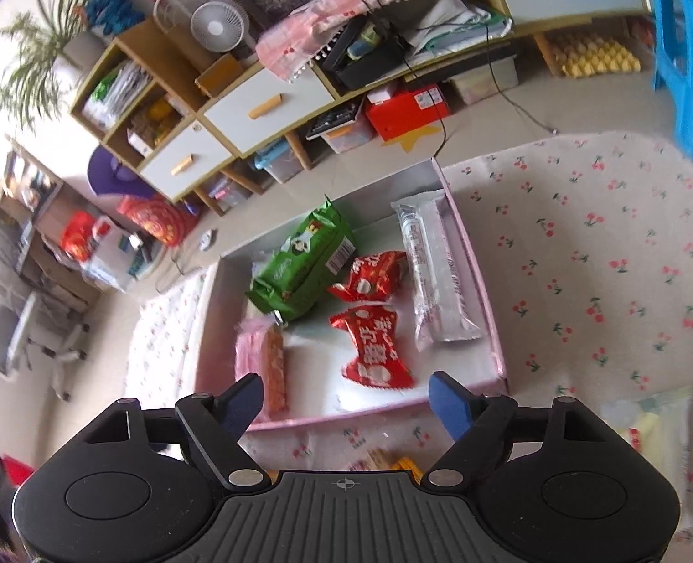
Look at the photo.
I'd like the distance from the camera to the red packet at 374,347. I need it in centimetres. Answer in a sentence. In this image, the depth of the red packet at 374,347 is roughly 21.8 cm.
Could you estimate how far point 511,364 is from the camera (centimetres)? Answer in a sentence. From the look of it, point 511,364 is 19.7 cm from the camera.
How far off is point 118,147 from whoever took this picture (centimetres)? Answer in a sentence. The range from the camera to point 118,147 is 97.3 cm.
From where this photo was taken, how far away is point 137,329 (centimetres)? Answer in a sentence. The photo places point 137,329 at a depth of 51.1 cm.
